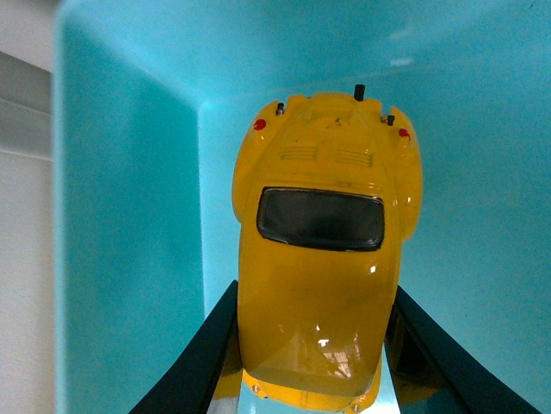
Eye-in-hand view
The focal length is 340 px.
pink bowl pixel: can't see any pink bowl
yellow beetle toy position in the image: column 323, row 250
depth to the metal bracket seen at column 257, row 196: not visible
